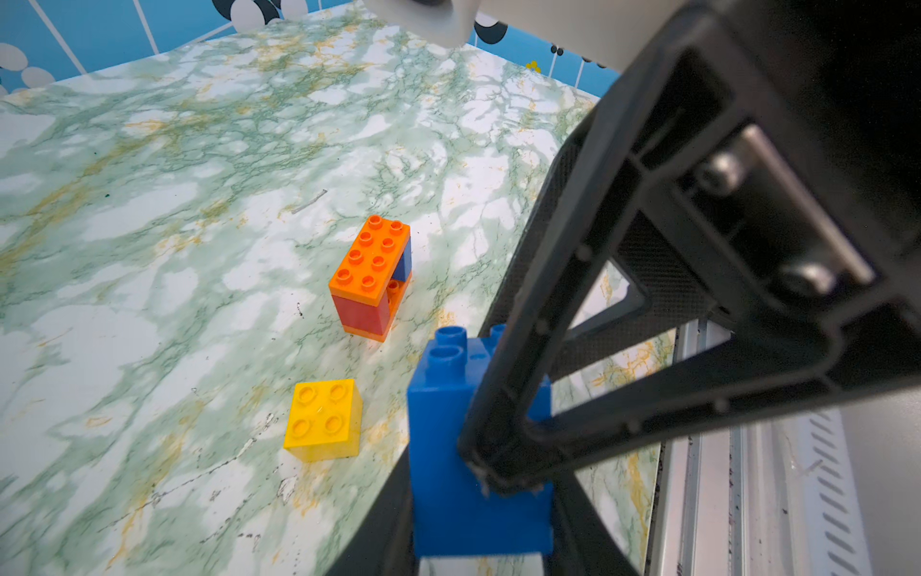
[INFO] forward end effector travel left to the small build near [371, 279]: 12.2 cm
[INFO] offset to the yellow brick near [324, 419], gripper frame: left: 8.4 cm, down: 6.3 cm, forward: 6.3 cm
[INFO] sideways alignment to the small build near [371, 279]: left: 6.7 cm
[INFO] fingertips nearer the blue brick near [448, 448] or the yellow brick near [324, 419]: the blue brick
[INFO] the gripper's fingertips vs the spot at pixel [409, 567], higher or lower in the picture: higher
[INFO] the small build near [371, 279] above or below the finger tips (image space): above
